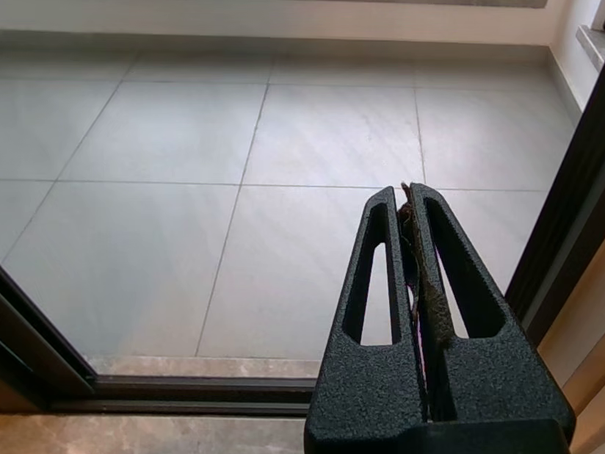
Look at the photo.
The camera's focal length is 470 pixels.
[request] How far back from the lens is the floor track @ (187,393)?
[reply] 1.06 meters
[request] What's the distance between the floor track @ (187,393) and point (448,132)?
[reply] 1.19 meters
[request] Point (448,132) — depth?
[reply] 1.64 meters
[request] Estimate the distance from the camera to point (445,17).
[reply] 1.84 meters
[request] I want to know how far point (529,178) is from point (445,17).
[reply] 0.81 meters
[request] From the camera's point of view, is point (563,316) more than 0.4 meters away?
[reply] yep
[request] Find the depth of point (295,277).
[reply] 1.29 meters
[request] Does point (529,178) appear deeper in the image than point (597,112)?
[reply] yep
